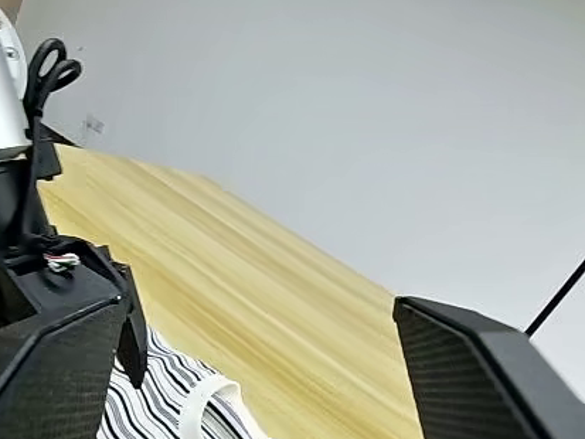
point (255, 404) depth (from camera):
33 centimeters
point (419, 378) depth (from camera):
9 centimeters
camera range to point (91, 388):
8 centimeters
relative depth point (247, 299) wrt point (4, 383):
46 centimeters
point (177, 249) z distance from camera:
56 centimeters
straight-line distance point (162, 397) to point (255, 404):
8 centimeters
sensor-to-point (162, 397) distance:
29 centimeters
